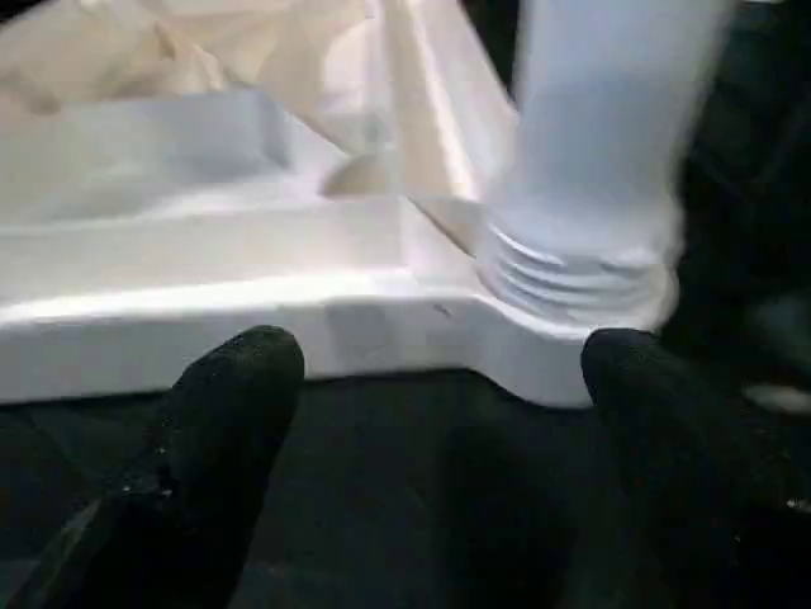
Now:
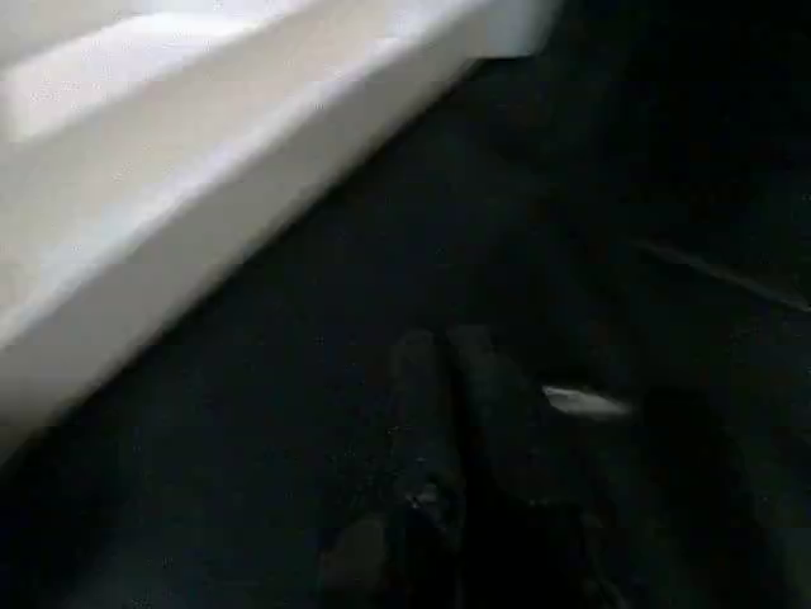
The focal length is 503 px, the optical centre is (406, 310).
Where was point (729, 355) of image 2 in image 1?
out of view
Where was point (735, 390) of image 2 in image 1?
out of view
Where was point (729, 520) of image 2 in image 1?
out of view
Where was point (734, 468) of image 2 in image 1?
out of view
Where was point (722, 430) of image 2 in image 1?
out of view
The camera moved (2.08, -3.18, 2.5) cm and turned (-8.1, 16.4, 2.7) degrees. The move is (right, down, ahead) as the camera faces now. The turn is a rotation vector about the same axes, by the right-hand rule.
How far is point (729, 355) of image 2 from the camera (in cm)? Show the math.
Same point in image 1: out of view, so can't triangulate
Estimated depth ≈ 19.6 cm
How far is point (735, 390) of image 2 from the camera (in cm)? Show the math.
Same point in image 1: out of view, so can't triangulate
Estimated depth ≈ 18.7 cm
